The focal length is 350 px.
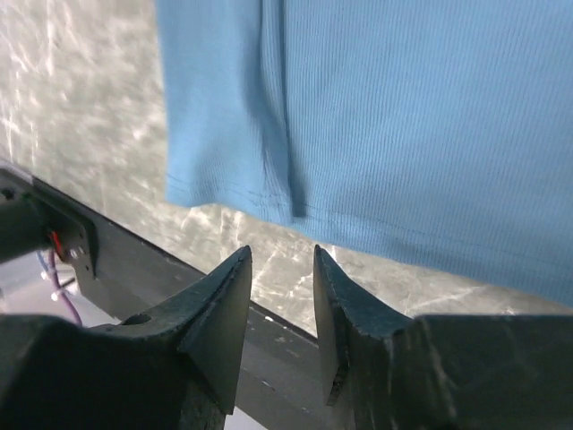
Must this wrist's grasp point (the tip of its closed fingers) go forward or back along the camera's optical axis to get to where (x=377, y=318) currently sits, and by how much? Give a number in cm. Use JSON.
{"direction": "back", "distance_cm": 7.3}

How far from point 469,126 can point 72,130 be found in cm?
31.7

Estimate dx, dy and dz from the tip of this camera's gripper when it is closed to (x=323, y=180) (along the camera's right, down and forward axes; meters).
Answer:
(0.021, -0.036, 0.035)

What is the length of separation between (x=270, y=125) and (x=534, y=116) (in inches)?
4.71

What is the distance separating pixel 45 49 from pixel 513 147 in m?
0.347

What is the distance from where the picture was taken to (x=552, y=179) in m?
0.130

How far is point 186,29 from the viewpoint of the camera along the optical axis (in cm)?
20.0

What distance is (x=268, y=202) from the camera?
0.211 meters

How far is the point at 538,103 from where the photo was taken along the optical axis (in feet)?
0.409

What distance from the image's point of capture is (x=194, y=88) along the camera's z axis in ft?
0.696

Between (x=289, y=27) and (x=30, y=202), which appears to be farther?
(x=30, y=202)

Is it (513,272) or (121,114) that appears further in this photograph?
(121,114)

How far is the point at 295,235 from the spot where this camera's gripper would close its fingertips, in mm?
60

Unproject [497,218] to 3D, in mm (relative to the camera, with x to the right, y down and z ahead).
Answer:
(85, 2, 145)

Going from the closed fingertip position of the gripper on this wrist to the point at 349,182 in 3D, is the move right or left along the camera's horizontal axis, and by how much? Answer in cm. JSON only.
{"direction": "right", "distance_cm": 3.3}

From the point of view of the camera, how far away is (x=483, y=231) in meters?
0.150

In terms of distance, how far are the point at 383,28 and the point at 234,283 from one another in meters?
0.118

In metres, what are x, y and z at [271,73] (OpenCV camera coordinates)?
(-0.011, -0.072, 0.179)

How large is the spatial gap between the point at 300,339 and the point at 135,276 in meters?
0.182

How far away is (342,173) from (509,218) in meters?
0.076

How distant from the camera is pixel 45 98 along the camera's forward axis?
12.44 inches

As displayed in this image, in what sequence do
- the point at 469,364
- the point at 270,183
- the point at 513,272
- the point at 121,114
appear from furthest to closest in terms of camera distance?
the point at 121,114 > the point at 270,183 > the point at 513,272 > the point at 469,364

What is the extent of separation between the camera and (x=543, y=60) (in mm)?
120

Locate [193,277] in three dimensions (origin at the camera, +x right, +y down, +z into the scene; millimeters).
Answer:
(-80, 51, 281)

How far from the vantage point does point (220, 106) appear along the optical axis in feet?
0.676

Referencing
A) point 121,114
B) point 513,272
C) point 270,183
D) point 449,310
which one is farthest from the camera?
point 121,114

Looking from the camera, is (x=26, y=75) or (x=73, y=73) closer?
(x=73, y=73)
